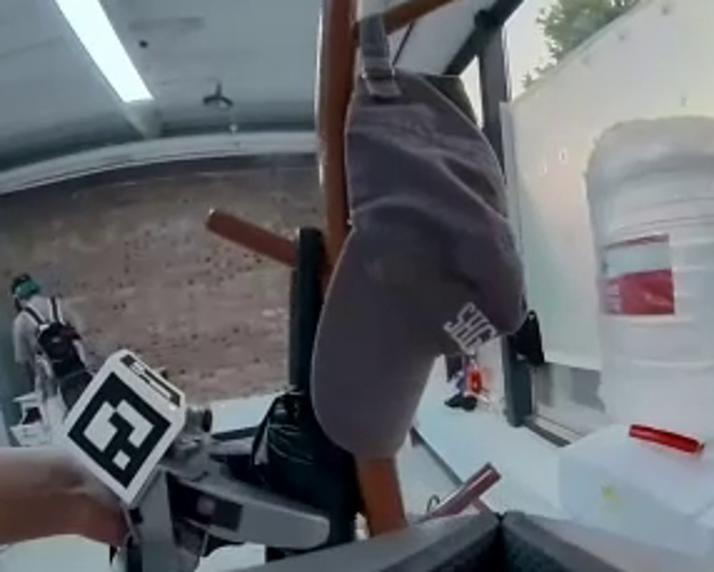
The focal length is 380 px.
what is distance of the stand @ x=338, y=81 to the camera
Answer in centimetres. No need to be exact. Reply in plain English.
About 26 centimeters from the camera.
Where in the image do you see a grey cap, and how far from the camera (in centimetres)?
x=410, y=293, 21 centimeters
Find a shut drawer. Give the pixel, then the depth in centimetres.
I can't answer that: there isn't a shut drawer in the photo.
